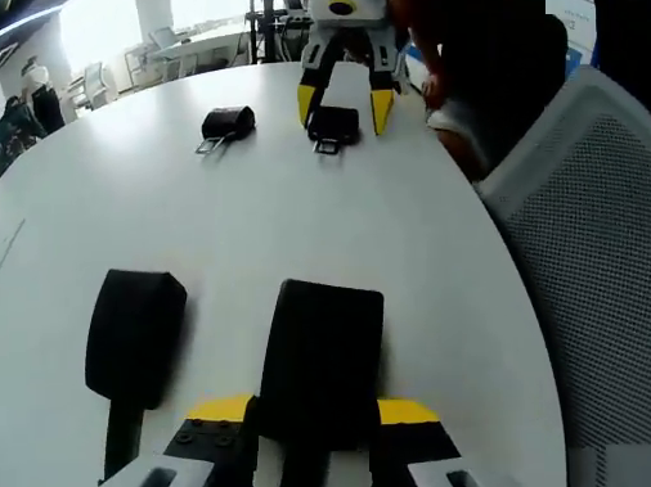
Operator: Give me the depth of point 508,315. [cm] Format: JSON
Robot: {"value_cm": 14.4}
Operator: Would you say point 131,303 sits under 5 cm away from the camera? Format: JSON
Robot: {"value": false}
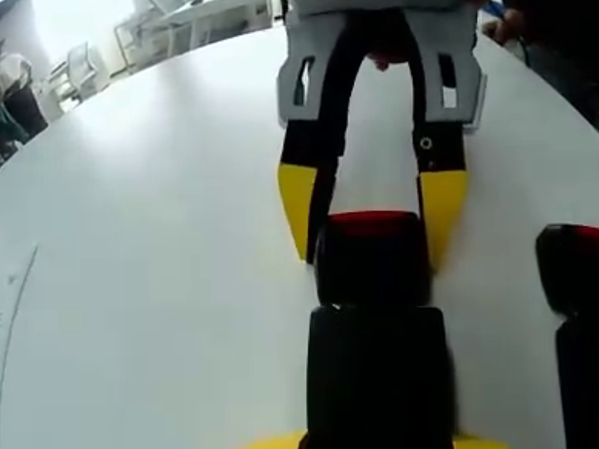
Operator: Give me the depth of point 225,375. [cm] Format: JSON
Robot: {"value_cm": 13.8}
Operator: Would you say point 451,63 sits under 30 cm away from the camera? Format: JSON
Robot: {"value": true}
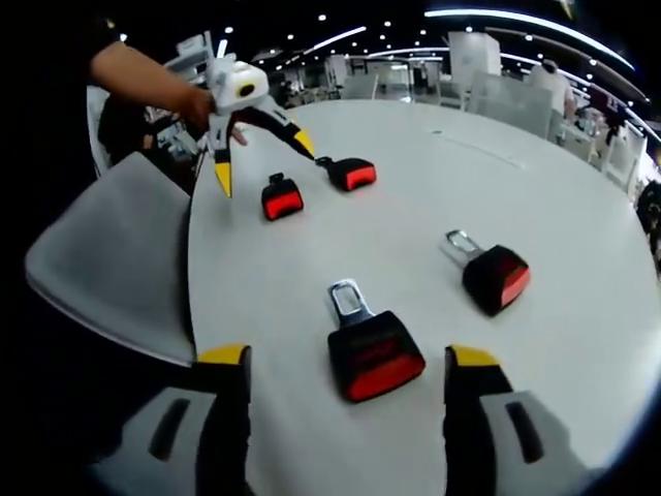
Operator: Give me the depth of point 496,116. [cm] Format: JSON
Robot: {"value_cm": 66.7}
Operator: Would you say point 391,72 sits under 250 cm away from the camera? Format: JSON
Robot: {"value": false}
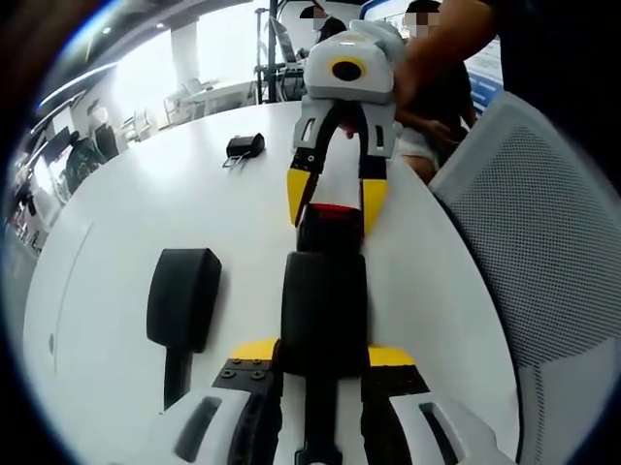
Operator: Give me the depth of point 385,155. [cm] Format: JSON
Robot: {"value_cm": 15.9}
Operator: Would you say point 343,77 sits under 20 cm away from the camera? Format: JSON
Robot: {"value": true}
